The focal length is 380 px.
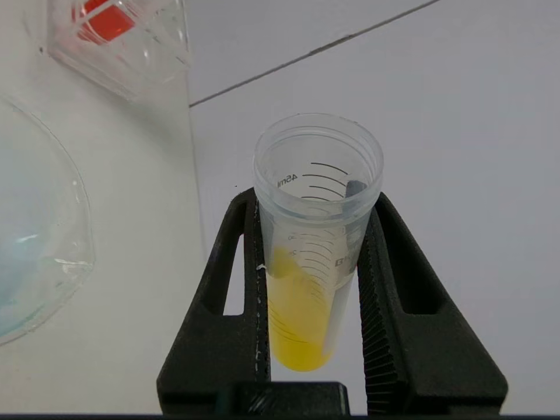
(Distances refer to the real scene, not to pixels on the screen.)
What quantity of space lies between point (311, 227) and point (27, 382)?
197 millimetres

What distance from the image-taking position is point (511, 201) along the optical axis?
0.948ft

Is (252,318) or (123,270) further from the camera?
(123,270)

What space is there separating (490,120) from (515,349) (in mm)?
176

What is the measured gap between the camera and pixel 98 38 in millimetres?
280

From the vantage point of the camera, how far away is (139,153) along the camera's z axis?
0.340 meters

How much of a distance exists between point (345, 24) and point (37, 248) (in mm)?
331

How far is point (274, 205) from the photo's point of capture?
9.9cm

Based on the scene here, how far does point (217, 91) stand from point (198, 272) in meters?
0.202

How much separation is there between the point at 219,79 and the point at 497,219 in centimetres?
31.3

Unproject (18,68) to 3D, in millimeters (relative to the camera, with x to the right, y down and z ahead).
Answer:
(-172, -93, 248)

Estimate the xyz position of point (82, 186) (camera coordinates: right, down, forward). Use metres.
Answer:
(-0.140, -0.016, 0.267)

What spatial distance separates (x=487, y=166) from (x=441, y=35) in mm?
126

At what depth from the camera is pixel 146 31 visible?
29.2 cm

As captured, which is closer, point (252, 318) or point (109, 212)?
point (252, 318)

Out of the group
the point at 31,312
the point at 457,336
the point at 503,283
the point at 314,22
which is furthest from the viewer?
the point at 314,22

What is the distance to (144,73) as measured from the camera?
13.03 inches

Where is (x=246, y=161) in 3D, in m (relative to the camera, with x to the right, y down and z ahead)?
(-0.035, -0.050, 0.393)

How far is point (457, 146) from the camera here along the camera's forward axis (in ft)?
1.025

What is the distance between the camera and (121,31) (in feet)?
0.913

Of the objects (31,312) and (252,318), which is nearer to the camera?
(252,318)

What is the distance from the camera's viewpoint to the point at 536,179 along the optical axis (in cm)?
28.5

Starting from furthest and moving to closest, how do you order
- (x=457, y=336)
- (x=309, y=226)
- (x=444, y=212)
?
1. (x=444, y=212)
2. (x=309, y=226)
3. (x=457, y=336)
